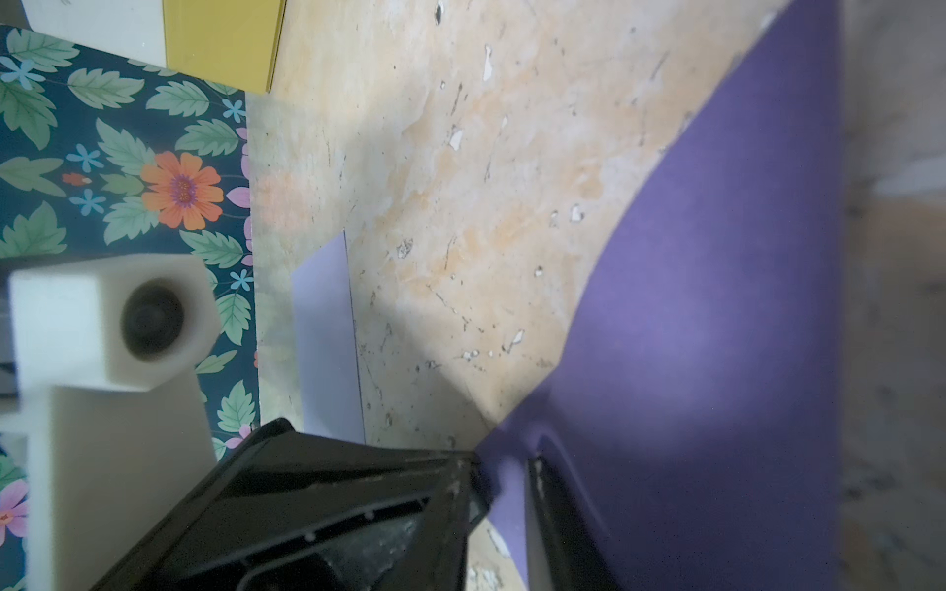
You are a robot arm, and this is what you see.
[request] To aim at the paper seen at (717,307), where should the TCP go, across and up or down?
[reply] Right by 0.039 m, up by 0.060 m.
